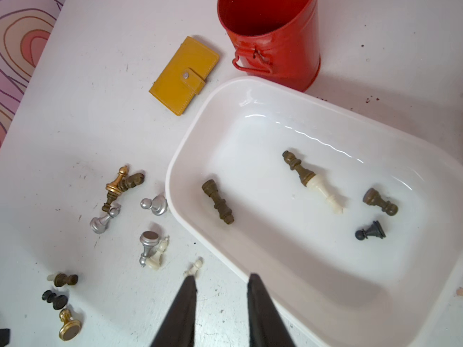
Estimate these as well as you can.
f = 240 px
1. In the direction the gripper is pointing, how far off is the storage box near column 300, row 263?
11.4 cm
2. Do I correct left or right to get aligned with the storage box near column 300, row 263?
right
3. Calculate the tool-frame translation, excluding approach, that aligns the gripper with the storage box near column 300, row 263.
8.1 cm to the right, 12.4 cm down
